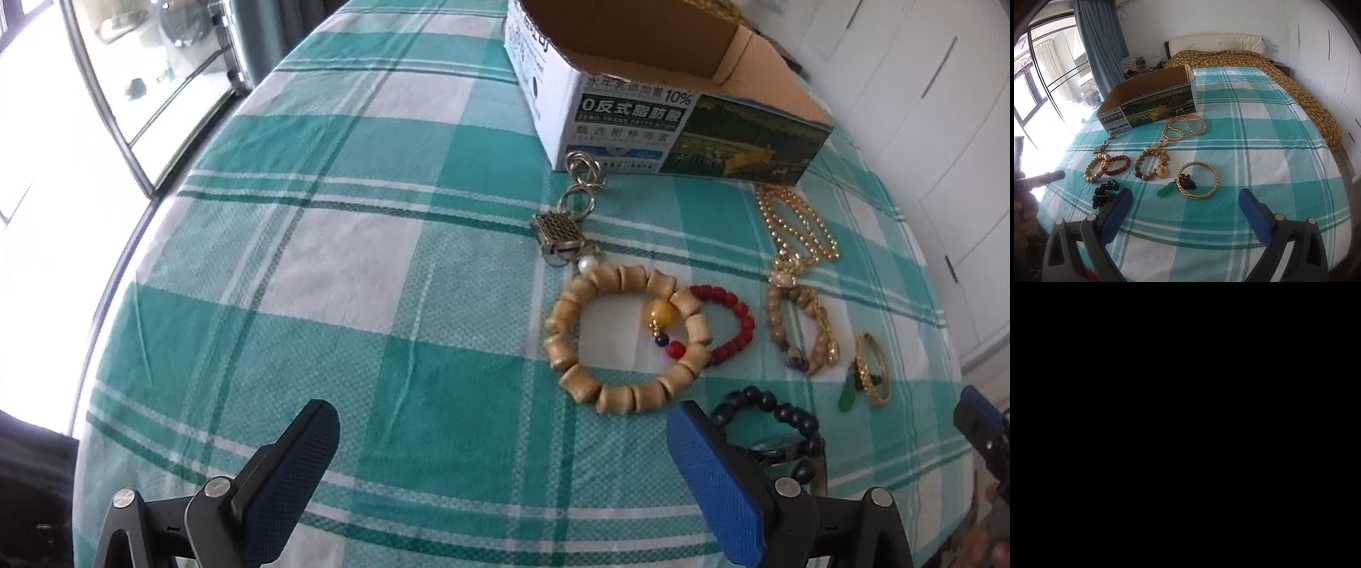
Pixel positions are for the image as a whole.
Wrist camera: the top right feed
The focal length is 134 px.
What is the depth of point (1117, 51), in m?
1.741
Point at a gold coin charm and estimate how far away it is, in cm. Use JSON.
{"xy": [1162, 171], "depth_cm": 22.9}
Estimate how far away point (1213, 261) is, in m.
0.124
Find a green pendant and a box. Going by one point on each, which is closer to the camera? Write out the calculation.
Green pendant: at (1166, 190), depth ≈ 20.9 cm
Box: at (1152, 102), depth ≈ 30.7 cm
Comparison: 20.9 < 30.7
Closer: green pendant
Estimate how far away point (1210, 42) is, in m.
1.615
